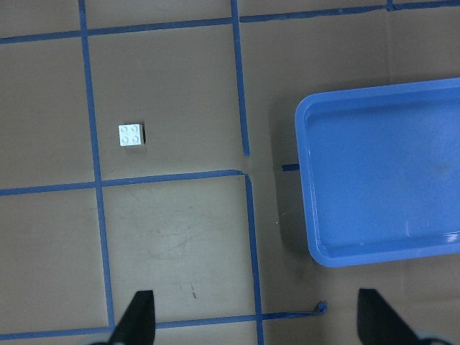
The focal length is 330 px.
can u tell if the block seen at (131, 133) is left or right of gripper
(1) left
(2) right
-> (1)
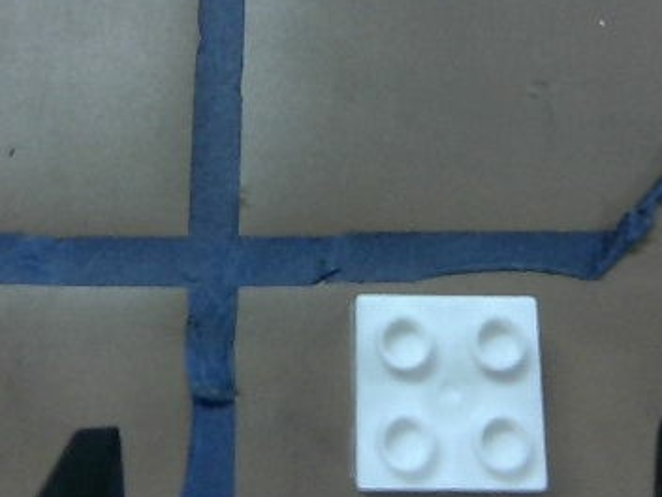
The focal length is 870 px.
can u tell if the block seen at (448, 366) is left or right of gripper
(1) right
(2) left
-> (1)
